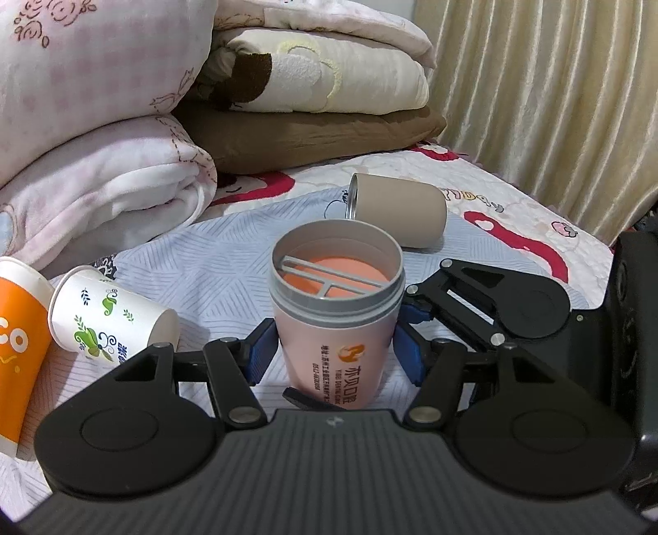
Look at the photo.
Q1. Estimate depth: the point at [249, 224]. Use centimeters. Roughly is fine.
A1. 34 cm

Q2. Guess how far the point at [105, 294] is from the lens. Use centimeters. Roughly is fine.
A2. 15 cm

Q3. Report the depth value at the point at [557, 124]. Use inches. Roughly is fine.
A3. 27 in

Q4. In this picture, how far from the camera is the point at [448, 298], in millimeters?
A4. 155 mm

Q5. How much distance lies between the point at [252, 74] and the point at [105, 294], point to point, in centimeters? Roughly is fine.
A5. 36 cm

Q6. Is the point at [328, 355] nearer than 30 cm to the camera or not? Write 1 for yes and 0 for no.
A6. 1

